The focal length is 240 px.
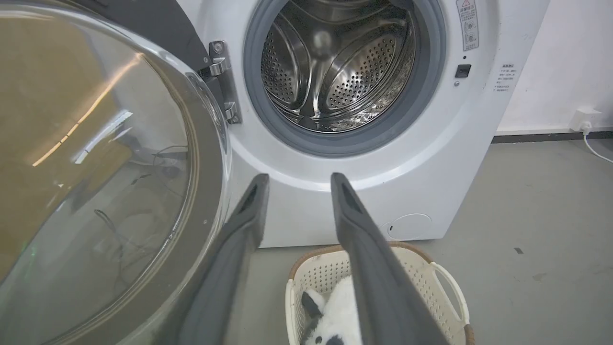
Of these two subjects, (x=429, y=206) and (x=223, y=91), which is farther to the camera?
(x=429, y=206)

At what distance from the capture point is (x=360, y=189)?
1.718ft

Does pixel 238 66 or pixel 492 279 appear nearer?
pixel 238 66

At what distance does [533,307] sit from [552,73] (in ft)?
2.998

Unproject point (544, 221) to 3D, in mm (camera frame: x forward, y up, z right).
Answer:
(695, -170, 765)

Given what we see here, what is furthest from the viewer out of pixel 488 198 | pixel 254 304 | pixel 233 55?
pixel 488 198

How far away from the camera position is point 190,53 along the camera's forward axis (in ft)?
0.978

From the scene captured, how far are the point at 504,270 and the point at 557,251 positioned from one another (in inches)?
7.65

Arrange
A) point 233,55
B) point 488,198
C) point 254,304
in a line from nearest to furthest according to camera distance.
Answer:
point 233,55
point 254,304
point 488,198

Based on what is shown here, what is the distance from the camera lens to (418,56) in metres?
0.400

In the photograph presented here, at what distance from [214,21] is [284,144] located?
0.780 feet

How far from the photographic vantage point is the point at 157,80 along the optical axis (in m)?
0.243

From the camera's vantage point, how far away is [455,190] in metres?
0.532

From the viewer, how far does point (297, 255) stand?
0.652 metres

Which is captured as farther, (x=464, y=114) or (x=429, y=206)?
(x=429, y=206)

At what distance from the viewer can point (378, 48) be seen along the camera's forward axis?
664 mm

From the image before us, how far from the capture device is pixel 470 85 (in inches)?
15.95

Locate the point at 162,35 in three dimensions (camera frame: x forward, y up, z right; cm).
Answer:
(25.3, 14.6, -15.4)

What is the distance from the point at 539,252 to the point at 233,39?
926 mm

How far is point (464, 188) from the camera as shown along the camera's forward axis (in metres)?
0.528

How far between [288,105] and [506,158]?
94.7 cm

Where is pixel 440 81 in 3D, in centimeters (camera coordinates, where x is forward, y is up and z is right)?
(40.6, 15.2, 24.5)

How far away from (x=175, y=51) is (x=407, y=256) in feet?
1.793
